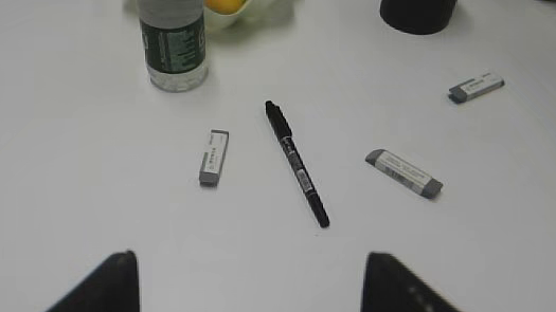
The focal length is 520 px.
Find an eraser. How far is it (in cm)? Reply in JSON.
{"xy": [417, 180], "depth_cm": 42.7}
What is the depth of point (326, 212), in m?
0.418
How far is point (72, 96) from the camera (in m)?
0.507
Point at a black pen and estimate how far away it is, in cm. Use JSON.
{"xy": [281, 127], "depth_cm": 46.5}
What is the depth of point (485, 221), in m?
0.413
